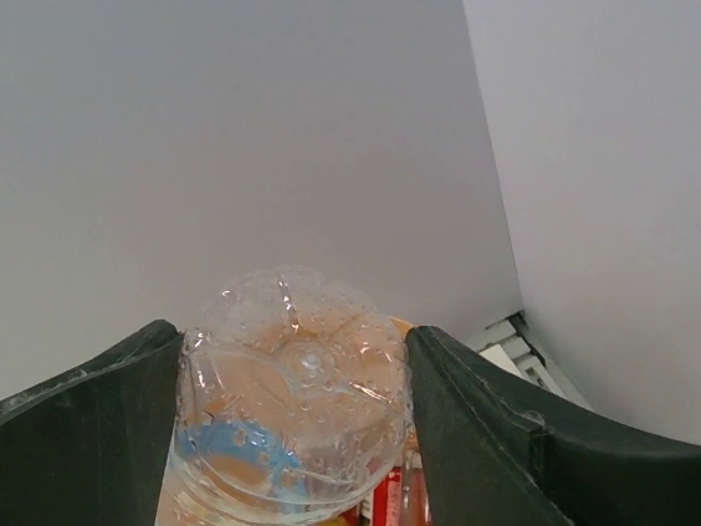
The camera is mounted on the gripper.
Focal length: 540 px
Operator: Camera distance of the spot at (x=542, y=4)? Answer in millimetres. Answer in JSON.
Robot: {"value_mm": 347}
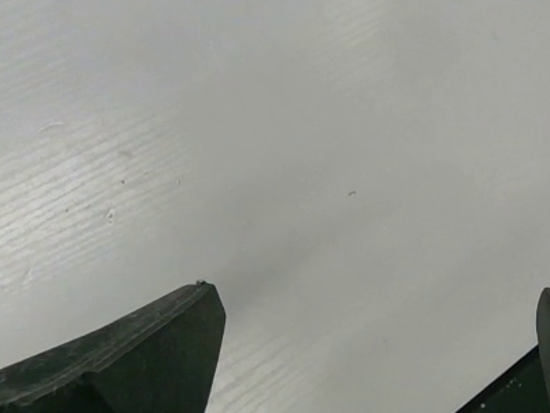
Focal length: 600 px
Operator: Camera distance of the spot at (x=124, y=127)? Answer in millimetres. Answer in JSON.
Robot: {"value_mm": 316}
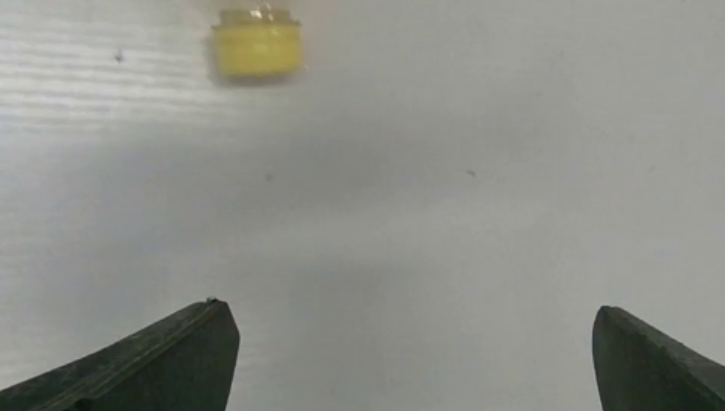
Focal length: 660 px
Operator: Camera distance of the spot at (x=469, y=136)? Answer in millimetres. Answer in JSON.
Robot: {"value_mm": 302}
